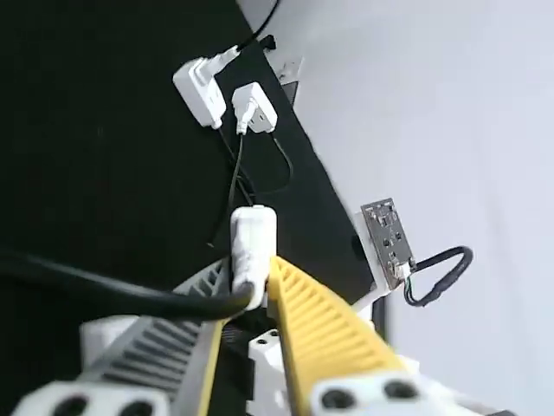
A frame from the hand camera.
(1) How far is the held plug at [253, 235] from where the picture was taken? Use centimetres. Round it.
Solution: 12 centimeters
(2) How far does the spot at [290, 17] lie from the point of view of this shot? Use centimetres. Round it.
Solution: 123 centimeters
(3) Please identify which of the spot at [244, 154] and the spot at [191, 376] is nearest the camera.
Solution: The spot at [191, 376]
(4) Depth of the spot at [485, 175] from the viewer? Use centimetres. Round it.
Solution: 79 centimeters
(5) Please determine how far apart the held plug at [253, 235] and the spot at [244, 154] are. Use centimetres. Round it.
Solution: 26 centimeters
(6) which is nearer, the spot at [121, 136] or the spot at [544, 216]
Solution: The spot at [121, 136]
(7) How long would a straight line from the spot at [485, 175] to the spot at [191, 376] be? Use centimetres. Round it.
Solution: 85 centimeters
